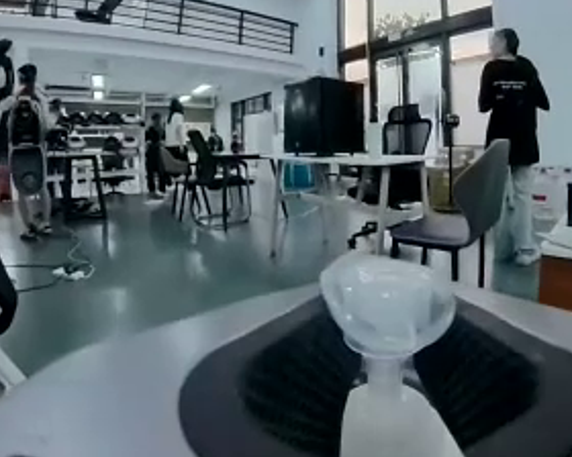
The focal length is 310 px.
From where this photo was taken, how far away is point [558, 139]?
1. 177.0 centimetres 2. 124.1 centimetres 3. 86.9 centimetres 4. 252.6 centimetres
4
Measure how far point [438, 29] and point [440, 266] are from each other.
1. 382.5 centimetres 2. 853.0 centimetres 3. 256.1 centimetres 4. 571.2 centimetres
1
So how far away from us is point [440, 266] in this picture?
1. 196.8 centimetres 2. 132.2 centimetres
1
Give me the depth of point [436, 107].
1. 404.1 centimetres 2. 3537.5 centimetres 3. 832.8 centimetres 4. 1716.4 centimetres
1
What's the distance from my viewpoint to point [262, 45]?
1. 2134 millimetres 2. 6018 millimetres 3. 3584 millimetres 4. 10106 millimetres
2
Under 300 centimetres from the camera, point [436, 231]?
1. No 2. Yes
2
